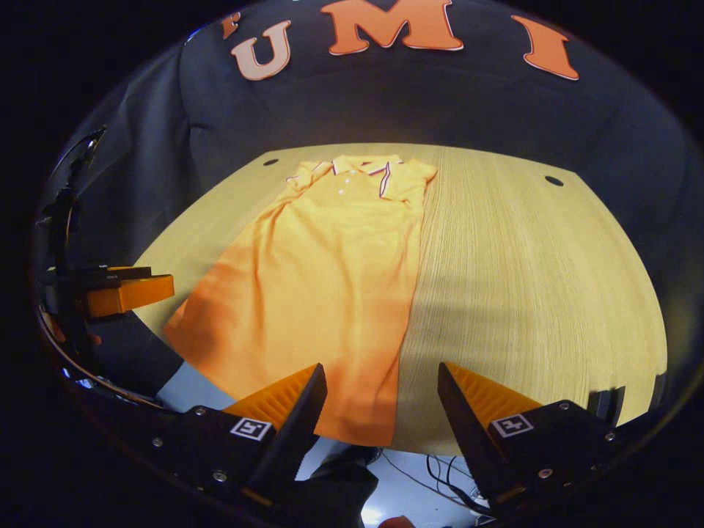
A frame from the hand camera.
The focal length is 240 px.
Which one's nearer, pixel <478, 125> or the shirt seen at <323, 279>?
shirt seen at <323, 279>
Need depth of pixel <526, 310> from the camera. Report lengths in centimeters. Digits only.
19.2
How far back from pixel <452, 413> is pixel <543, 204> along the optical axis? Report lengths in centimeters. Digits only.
23.0
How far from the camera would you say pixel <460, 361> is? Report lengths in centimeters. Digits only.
17.3
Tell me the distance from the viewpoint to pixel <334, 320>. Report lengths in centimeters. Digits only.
22.3
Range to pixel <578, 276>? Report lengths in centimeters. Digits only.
20.2
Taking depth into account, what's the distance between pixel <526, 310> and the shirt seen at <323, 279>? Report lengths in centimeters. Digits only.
22.7
